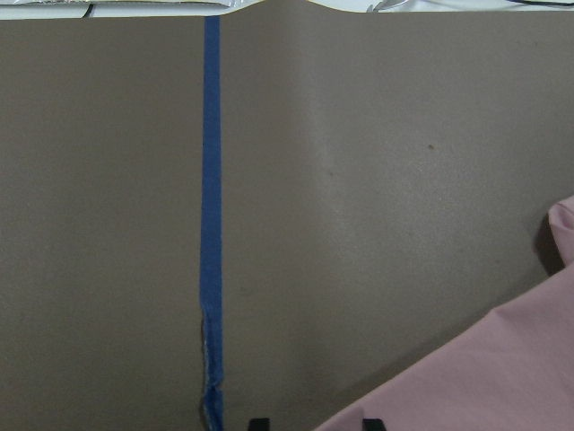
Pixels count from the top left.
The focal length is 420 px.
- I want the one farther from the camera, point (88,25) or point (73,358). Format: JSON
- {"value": "point (88,25)"}
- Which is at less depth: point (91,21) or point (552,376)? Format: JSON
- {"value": "point (552,376)"}
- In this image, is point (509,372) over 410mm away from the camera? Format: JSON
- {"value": false}
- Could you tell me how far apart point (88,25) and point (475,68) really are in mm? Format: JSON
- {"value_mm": 249}
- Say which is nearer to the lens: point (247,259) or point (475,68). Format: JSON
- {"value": "point (247,259)"}
